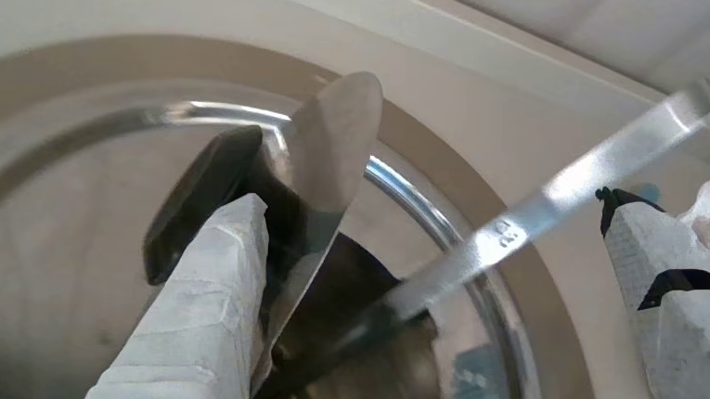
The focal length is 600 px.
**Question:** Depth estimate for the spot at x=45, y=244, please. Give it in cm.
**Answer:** 20.2cm

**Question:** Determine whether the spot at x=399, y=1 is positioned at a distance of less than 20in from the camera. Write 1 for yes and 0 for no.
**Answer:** 1

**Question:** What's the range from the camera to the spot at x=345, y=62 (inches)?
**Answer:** 12.2in

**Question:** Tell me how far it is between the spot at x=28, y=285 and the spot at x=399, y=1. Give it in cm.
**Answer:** 22.1cm

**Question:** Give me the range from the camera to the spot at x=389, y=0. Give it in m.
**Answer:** 0.319m

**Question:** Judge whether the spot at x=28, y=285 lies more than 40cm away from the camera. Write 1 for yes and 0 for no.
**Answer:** 0

